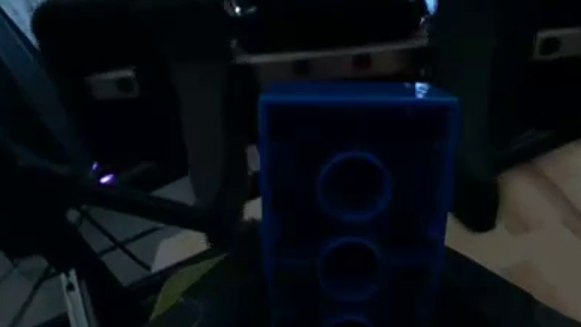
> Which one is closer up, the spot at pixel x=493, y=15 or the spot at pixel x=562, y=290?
The spot at pixel x=493, y=15 sits closer.
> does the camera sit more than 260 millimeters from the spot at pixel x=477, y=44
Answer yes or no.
no
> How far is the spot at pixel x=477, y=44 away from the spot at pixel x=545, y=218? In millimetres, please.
Best guess: 360 millimeters.
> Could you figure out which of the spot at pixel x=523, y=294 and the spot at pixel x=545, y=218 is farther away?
The spot at pixel x=545, y=218 is further away.
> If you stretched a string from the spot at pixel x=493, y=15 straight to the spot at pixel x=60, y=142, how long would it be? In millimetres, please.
Best guess: 3695 millimeters.
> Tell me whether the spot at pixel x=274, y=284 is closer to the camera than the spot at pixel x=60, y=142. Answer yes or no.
yes
